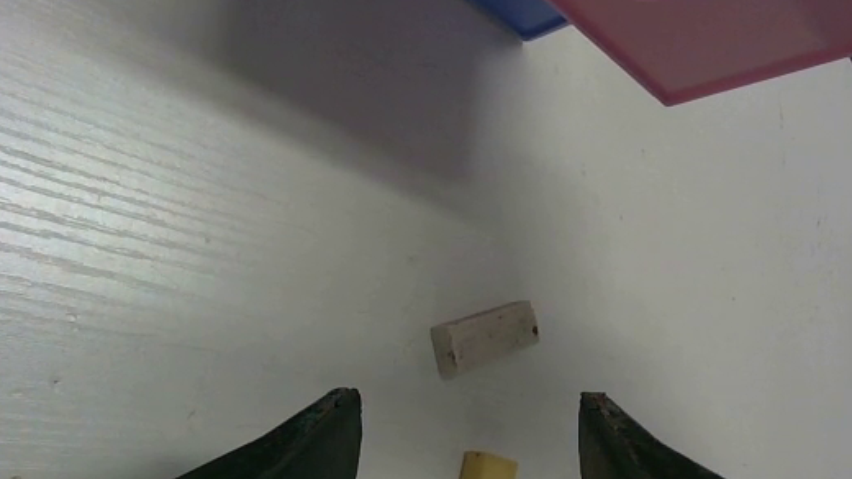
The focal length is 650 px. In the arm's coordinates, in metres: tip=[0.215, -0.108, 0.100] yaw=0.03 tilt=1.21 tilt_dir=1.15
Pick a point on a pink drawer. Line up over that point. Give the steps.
Pink drawer: at (762, 5)
Going straight down, the gripper lands at: (265, 404)
Error right in the image ≈ 0.075 m
Error up in the image ≈ 0.116 m
Image right, in the arm's axes = (cos(yaw), sin(yaw)) = (cos(0.03), sin(0.03)) = (1.000, 0.030)
Image up, in the arm's axes = (-sin(yaw), cos(yaw)) = (-0.030, 1.000)
Move = error right × image right + error up × image up = 0.075 × (1.000, 0.030) + 0.116 × (-0.030, 1.000) = (0.072, 0.118) m
Target = tip + move = (0.215, -0.108) + (0.072, 0.118) = (0.287, 0.010) m
Distance to move = √(0.072² + 0.118²) = 0.138 m
Lined up before moving (within 0.02 m)? 0.138 ≥ 0.02, so no
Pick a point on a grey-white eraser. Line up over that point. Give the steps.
Grey-white eraser: at (472, 342)
Going straight down, the gripper lands at: (265, 404)
Error right in the image ≈ 0.084 m
Error up in the image ≈ 0.025 m
Image right, in the arm's axes = (cos(yaw), sin(yaw)) = (cos(0.03), sin(0.03)) = (1.000, 0.030)
Image up, in the arm's axes = (-sin(yaw), cos(yaw)) = (-0.030, 1.000)
Move = error right × image right + error up × image up = 0.084 × (1.000, 0.030) + 0.025 × (-0.030, 1.000) = (0.083, 0.028) m
Target = tip + move = (0.215, -0.108) + (0.083, 0.028) = (0.298, -0.080) m
Distance to move = √(0.083² + 0.028²) = 0.088 m
Lined up before moving (within 0.02 m)? 0.088 ≥ 0.02, so no
